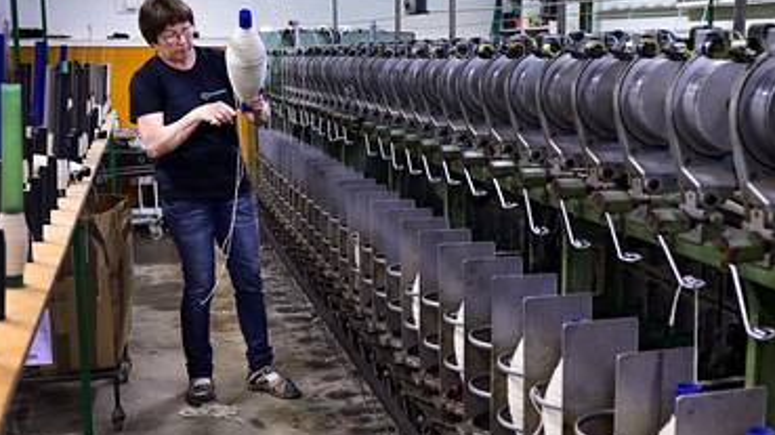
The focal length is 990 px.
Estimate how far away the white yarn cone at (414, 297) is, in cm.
253.1
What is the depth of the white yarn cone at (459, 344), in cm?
221.5
